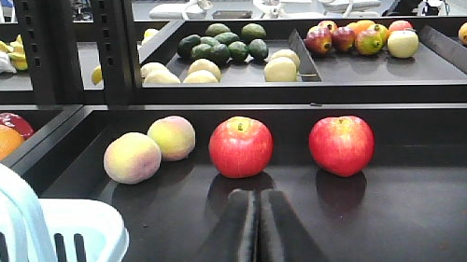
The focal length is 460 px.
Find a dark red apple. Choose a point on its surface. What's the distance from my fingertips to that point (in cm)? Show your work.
Where the fingertips would meet: at (255, 224), depth ≈ 12.0 cm
Dark red apple: at (340, 140), depth ≈ 67.5 cm
Forward = object depth - fingertip depth = 67.5 - 12.0 = 55.5 cm
Right of the fingertips ≈ 12.5 cm
Down from the fingertips ≈ 1.5 cm
Total distance = √(forward² + right² + down²) = √(55.5² + 12.5² + 1.5²) = 56.9 cm
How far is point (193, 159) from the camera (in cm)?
77.8
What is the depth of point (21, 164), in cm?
62.8
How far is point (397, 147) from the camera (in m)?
0.80
